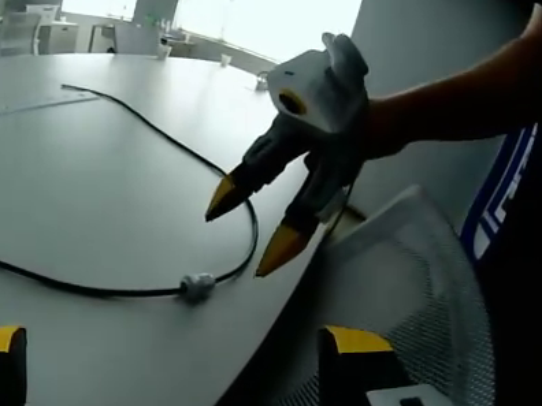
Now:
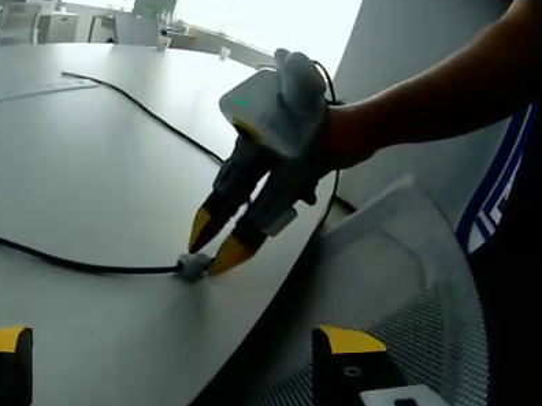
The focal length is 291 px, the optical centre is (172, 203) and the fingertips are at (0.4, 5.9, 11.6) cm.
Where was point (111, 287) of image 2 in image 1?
[112, 311]
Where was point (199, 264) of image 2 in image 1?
[202, 286]
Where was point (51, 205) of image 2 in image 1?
[50, 225]
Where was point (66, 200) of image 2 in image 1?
[65, 219]
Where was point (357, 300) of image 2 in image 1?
[366, 311]
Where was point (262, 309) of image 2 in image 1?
[268, 327]
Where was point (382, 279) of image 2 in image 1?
[390, 289]
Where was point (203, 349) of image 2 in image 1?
[209, 368]
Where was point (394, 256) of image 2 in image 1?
[403, 264]
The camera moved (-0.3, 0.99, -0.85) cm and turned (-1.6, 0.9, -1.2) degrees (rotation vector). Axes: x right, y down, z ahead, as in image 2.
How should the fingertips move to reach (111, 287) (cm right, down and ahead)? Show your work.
Match in image 1: (112, 311)
Lens distortion: too large to triangulate
Estimated depth ~ 23.9 cm
Right of the camera ~ -5.2 cm
Down from the camera ~ 7.3 cm
From the fingertips = (right, down, depth) - fingertips = (-5.2, 7.3, 23.9) - (0.4, 5.9, 11.6) = (-5.6, 1.4, 12.3) cm
Between the fingers? no
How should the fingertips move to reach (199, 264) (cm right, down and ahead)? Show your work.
Match in image 1: (202, 286)
Lens distortion: too large to triangulate
Estimated depth ~ 26.9 cm
Right of the camera ~ 2.6 cm
Down from the camera ~ 5.8 cm
From the fingertips = (right, down, depth) - fingertips = (2.6, 5.8, 26.9) - (0.4, 5.9, 11.6) = (2.2, -0.1, 15.3) cm
Between the fingers? no
